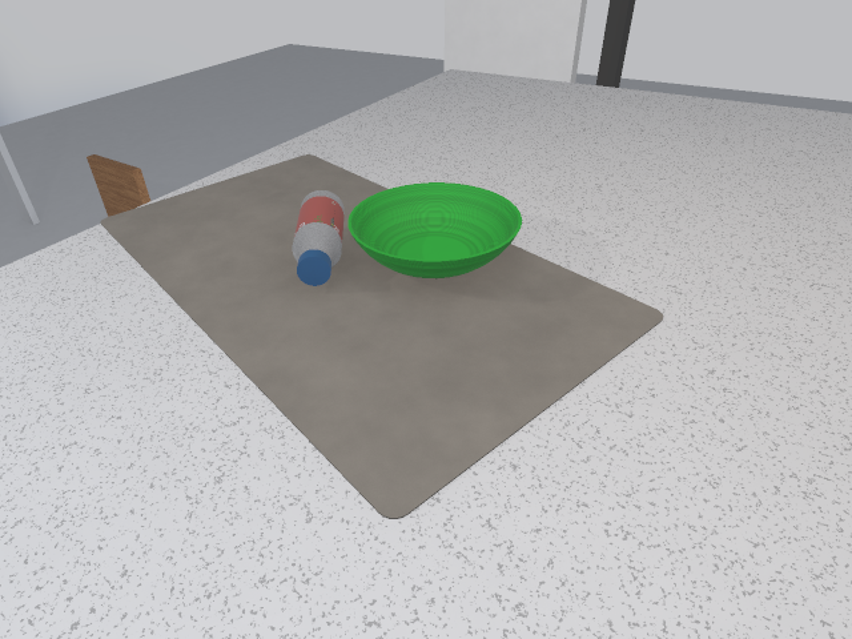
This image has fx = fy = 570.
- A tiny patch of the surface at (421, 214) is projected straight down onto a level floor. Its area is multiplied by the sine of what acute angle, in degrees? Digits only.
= 46
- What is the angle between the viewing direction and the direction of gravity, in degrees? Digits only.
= 54
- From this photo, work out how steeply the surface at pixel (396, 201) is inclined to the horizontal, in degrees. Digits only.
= 58
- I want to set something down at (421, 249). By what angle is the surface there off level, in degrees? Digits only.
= 0
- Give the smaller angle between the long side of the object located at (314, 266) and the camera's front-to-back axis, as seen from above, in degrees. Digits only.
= 5
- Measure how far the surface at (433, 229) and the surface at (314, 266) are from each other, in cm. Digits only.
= 15.1
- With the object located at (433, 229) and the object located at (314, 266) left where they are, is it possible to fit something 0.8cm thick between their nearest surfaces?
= yep
